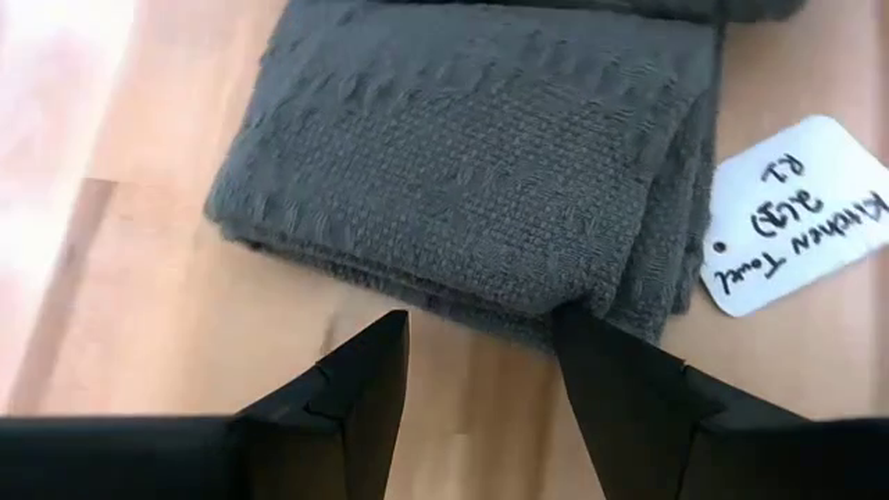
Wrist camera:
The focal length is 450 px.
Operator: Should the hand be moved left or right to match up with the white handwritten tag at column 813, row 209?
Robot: right
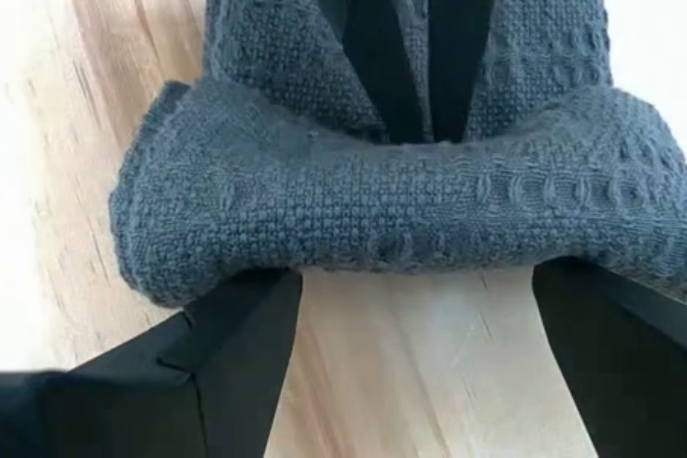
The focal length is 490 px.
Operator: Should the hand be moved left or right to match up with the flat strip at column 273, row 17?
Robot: left
